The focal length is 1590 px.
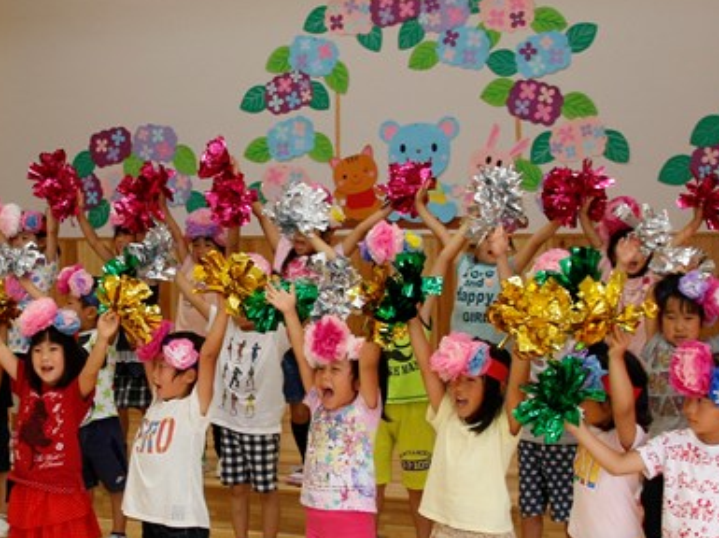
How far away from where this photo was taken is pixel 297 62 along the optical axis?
9.25 meters

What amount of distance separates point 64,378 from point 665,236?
2.01 metres

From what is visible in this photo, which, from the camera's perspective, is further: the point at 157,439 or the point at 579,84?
the point at 579,84

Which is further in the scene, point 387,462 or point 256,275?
point 387,462

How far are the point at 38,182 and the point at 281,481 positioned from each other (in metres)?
1.58

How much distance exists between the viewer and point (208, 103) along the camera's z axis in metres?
9.53

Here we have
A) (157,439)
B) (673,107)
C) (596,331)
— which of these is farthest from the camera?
(673,107)

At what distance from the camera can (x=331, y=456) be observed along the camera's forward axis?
15.9ft

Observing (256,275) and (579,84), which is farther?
(579,84)

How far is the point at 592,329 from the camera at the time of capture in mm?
4205

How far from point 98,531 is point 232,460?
0.61m

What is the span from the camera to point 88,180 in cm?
988

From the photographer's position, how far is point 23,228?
6.76 m

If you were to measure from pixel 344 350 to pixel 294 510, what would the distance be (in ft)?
5.83

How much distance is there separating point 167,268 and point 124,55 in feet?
15.8

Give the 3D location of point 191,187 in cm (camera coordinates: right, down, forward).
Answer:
(-102, -49, 958)

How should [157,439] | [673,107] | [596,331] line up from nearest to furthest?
1. [596,331]
2. [157,439]
3. [673,107]

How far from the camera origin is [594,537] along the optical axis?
4.44m

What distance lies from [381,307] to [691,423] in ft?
3.13

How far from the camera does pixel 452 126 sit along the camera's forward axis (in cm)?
889

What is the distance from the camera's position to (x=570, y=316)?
4198 mm

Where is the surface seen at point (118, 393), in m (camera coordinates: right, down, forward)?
(-0.95, 0.49, 6.24)

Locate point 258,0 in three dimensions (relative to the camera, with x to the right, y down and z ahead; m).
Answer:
(-0.59, -1.58, 9.38)
